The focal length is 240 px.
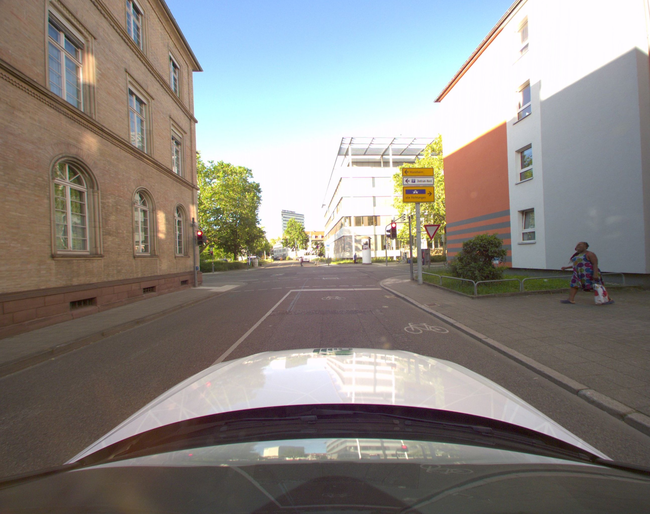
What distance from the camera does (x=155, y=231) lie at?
10.8 m

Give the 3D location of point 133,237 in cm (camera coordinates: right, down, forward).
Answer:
(-758, -69, 939)

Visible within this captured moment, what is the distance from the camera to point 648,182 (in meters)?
7.22

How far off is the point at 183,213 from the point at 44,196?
24.7 feet

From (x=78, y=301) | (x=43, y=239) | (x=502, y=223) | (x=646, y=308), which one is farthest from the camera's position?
(x=502, y=223)

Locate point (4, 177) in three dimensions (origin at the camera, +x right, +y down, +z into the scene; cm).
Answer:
(-723, -172, 542)

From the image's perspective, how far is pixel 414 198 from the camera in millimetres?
11133

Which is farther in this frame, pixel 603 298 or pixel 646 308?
pixel 603 298

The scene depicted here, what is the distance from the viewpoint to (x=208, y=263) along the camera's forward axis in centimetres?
3416

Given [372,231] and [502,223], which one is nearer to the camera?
[502,223]

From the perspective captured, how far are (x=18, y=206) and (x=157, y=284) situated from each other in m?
5.56

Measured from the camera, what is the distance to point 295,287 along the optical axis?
39.9 feet

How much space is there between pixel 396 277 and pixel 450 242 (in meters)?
4.52

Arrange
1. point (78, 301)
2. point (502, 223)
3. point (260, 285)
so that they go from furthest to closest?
point (260, 285), point (502, 223), point (78, 301)

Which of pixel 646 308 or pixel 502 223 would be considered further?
pixel 502 223

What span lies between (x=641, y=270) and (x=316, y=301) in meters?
9.93

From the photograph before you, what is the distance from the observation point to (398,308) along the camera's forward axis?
7.17 meters

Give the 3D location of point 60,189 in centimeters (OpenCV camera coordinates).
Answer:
(-787, -192, 712)

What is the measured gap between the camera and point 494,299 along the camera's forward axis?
288 inches

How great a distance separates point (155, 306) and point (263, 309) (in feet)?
13.6

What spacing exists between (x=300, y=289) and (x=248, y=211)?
23902mm

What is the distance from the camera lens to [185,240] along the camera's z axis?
1376 cm

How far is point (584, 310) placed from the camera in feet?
18.1
